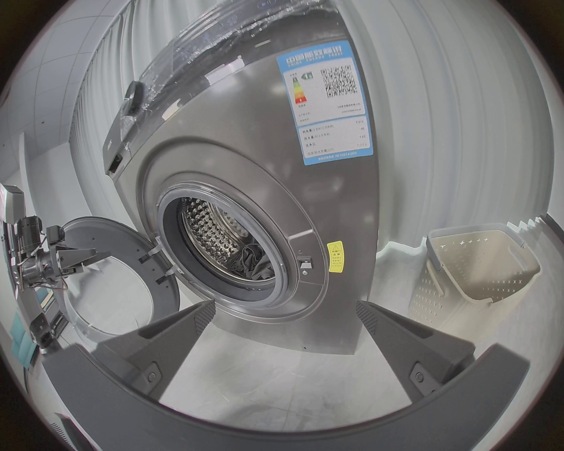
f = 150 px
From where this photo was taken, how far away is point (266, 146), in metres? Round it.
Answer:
0.14 metres.
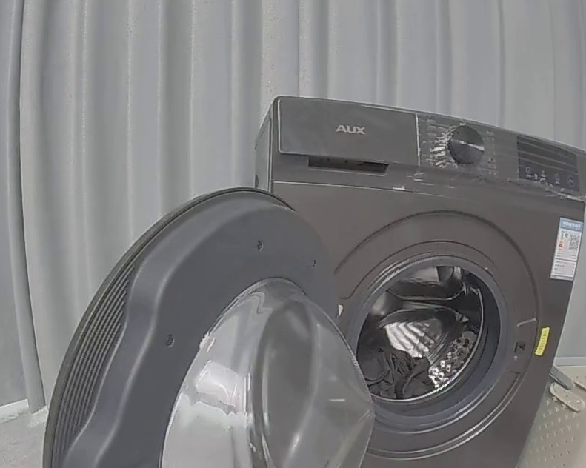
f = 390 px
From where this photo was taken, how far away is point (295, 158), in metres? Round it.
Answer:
0.57 metres.
